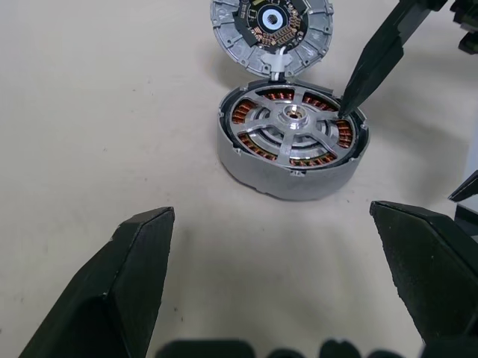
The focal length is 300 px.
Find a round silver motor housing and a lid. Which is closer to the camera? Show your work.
Round silver motor housing: pixel (284, 182), depth ≈ 15.7 cm
Lid: pixel (276, 37), depth ≈ 19.6 cm
Comparison: 15.7 < 19.6
Closer: round silver motor housing
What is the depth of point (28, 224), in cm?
15.2
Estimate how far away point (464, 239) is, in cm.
6.8
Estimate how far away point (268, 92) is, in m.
0.19
